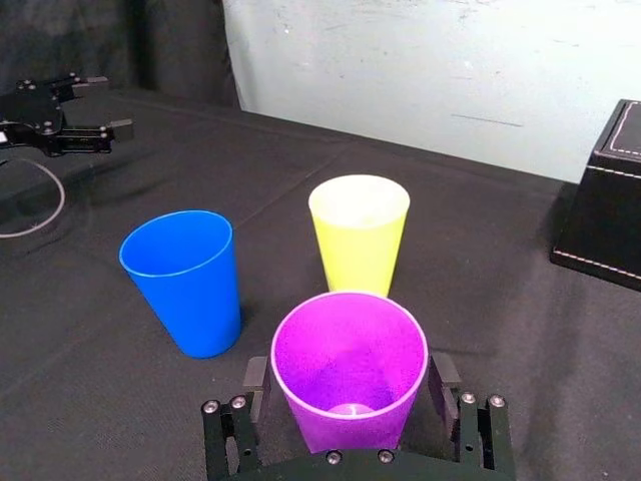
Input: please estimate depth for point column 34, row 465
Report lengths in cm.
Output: 20.9
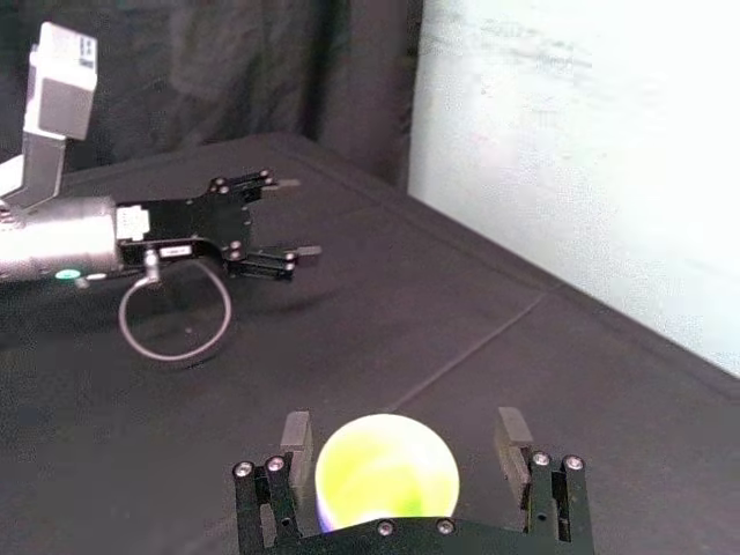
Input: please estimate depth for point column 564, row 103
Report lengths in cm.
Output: 70.1
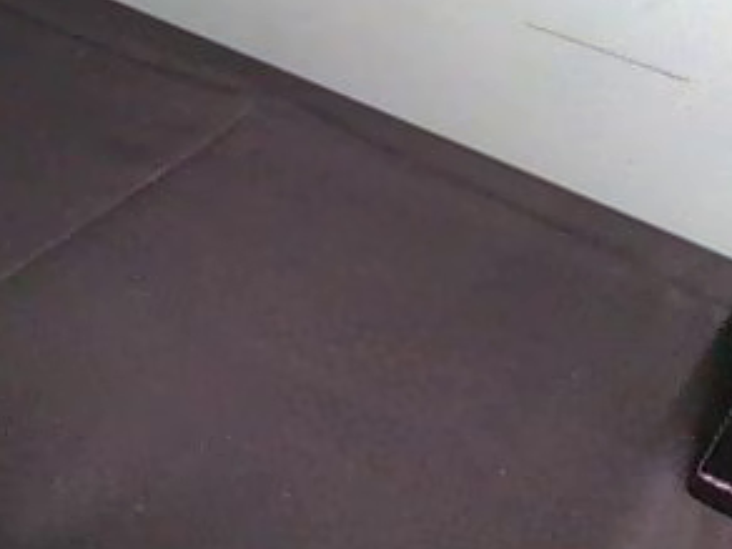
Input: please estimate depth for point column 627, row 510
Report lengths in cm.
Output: 33.9
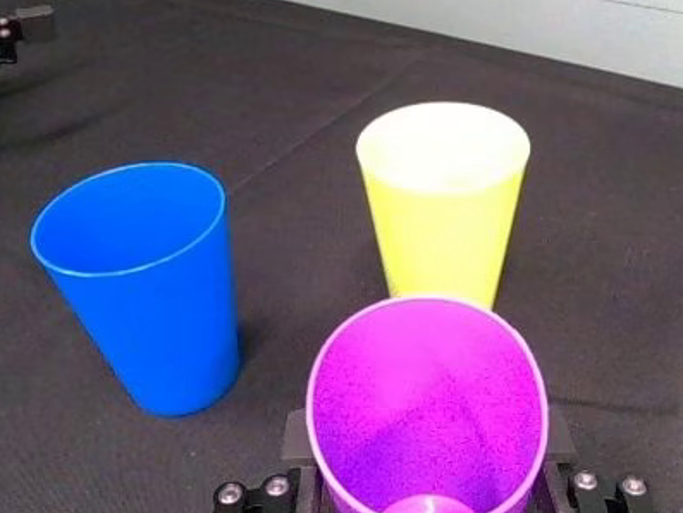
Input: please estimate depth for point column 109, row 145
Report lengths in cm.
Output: 43.5
